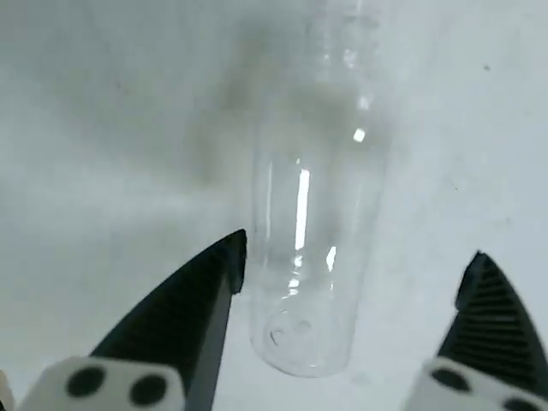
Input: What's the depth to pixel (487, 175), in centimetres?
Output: About 15.3 cm.
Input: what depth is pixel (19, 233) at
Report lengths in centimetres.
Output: About 13.6 cm.
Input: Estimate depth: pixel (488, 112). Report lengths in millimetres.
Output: About 143 mm.
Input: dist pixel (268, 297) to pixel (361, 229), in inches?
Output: About 1.9 in.
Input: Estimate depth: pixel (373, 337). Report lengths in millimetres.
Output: About 179 mm.
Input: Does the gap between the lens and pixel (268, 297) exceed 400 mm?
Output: Nope.
